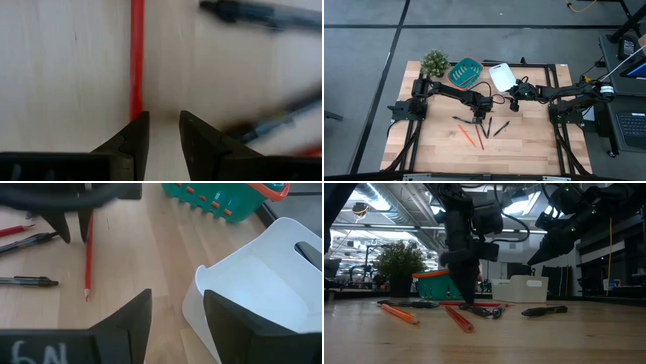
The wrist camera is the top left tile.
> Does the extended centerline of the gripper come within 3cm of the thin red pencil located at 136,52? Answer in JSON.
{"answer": false}
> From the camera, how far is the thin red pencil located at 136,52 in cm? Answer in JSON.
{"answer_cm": 11}
